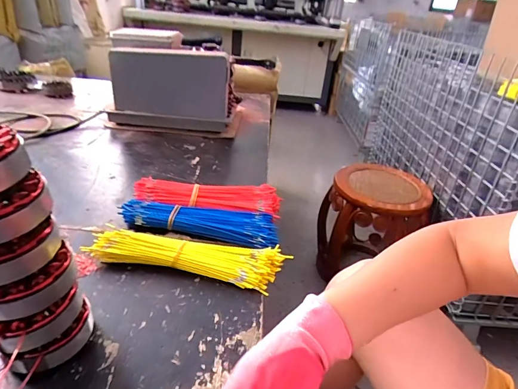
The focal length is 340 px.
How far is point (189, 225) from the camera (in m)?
0.553
